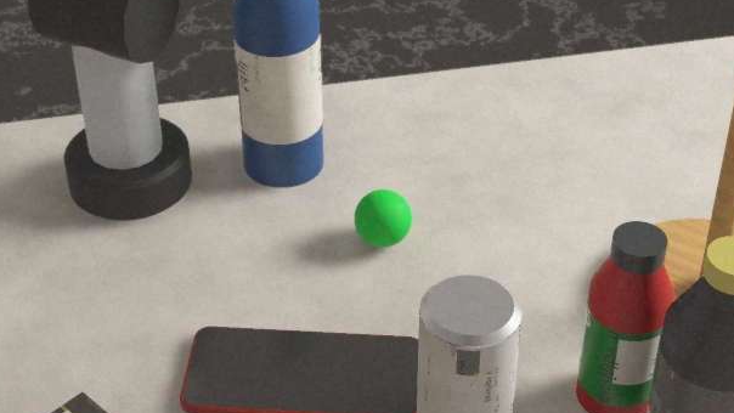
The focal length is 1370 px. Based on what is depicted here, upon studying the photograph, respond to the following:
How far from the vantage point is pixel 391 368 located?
0.85m

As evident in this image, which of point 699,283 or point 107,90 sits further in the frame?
point 107,90

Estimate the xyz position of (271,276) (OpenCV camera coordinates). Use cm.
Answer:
(-6.5, 4.7, 92.8)

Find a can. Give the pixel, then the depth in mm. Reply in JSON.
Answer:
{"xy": [466, 378], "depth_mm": 713}

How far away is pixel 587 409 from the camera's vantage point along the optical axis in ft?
2.74

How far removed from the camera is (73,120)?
3.498 feet

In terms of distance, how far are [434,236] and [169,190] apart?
0.19 meters

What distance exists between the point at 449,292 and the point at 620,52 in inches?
18.74

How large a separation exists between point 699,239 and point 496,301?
0.886 ft

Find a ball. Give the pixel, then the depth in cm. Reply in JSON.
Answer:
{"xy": [383, 218], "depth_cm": 92.4}

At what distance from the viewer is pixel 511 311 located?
71.1 centimetres

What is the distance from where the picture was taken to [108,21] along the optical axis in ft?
2.84

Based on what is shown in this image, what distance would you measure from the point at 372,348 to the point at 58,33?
29.1 centimetres

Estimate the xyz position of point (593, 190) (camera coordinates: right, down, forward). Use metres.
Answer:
(0.164, -0.012, 0.998)

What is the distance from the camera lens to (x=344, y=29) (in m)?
2.62

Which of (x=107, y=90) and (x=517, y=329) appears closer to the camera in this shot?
(x=517, y=329)

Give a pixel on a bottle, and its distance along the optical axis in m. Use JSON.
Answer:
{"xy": [277, 44], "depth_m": 0.921}

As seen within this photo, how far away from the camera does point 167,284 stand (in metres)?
0.92

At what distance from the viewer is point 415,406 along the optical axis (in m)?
0.83
